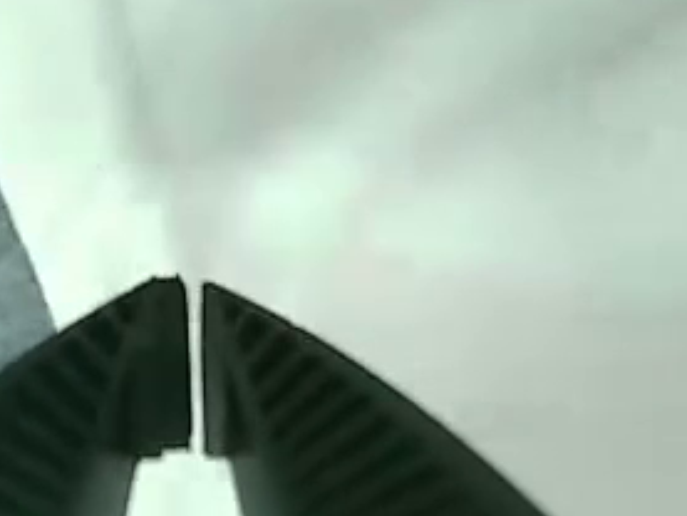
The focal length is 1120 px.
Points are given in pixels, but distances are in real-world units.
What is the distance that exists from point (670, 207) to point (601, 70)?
0.075ft

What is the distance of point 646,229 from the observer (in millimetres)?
159

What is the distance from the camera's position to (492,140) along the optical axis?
0.152m

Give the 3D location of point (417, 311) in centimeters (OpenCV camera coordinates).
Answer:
(1.0, 0.7, 16.1)

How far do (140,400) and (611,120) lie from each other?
0.241ft

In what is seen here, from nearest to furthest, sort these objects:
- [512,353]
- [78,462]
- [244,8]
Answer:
[78,462]
[244,8]
[512,353]

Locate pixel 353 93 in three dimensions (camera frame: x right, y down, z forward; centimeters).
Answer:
(0.1, -2.2, 14.7)

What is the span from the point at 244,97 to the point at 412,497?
0.213 ft

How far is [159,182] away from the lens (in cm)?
15.1

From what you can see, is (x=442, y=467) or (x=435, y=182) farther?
(x=435, y=182)

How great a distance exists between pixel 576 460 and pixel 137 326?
8.0 centimetres

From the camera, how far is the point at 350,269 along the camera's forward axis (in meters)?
0.158

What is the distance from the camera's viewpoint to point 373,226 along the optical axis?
156mm

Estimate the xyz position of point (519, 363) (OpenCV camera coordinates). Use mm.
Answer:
(25, 15, 167)

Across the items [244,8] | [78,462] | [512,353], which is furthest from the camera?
[512,353]

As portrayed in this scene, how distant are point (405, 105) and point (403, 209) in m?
0.015

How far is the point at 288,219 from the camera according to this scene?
0.507ft

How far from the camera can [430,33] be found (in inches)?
5.66

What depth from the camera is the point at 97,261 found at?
6.16 inches

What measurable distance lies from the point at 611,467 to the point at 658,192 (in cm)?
4.4

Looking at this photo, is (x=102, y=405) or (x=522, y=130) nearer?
(x=102, y=405)

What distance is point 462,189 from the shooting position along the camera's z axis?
15.5cm

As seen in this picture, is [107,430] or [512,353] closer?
[107,430]
